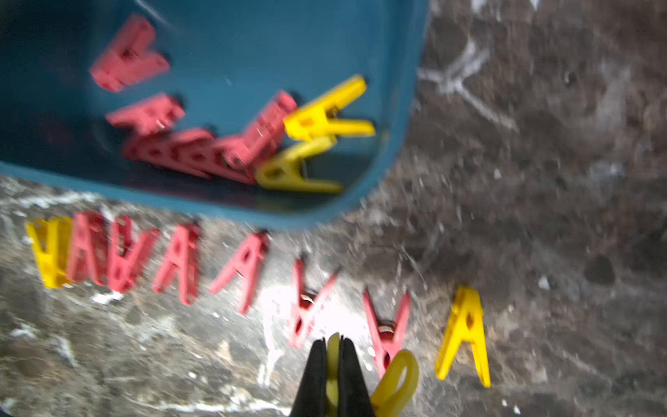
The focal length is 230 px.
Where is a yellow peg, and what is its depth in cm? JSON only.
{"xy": [279, 172], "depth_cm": 15.7}
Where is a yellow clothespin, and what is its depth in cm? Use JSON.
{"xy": [464, 325], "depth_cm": 14.1}
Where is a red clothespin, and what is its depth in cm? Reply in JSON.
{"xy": [244, 264], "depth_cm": 16.4}
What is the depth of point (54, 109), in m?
0.16
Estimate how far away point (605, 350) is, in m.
0.14
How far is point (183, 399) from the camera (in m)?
0.19
